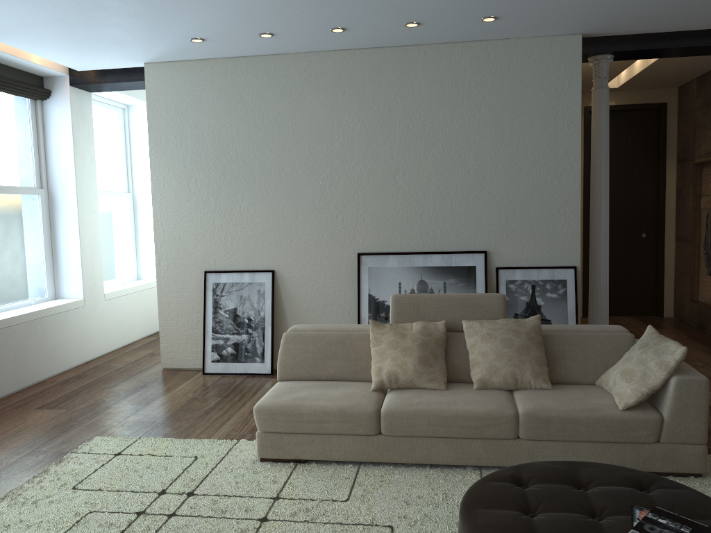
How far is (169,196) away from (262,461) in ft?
10.4

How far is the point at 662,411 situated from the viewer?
3.42m

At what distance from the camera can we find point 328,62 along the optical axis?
5639mm

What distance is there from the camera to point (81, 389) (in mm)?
5519

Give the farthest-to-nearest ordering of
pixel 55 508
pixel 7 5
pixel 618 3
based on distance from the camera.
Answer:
pixel 618 3 > pixel 7 5 > pixel 55 508

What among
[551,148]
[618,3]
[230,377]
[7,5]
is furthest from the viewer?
[230,377]

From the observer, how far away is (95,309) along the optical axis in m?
6.75

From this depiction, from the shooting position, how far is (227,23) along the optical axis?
15.6ft

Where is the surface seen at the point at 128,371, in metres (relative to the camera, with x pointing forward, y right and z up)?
(6.12, -2.26, -1.04)

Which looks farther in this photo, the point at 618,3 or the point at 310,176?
the point at 310,176

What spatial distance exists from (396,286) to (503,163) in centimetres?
147

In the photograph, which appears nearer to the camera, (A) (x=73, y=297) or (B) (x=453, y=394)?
(B) (x=453, y=394)

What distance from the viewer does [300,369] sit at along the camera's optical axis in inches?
165

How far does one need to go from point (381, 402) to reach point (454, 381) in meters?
0.57

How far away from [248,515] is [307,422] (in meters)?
0.70

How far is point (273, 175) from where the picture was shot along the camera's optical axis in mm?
5816

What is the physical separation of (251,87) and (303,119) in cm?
58

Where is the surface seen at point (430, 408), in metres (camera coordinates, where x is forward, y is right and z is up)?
(3.59, 0.44, -0.83)

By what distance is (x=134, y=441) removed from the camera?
4154 mm

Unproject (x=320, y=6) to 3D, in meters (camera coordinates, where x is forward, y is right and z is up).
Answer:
(4.41, -0.25, 1.86)

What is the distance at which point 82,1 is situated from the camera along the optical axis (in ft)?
13.7

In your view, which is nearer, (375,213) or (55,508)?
(55,508)

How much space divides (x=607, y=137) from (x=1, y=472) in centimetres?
552
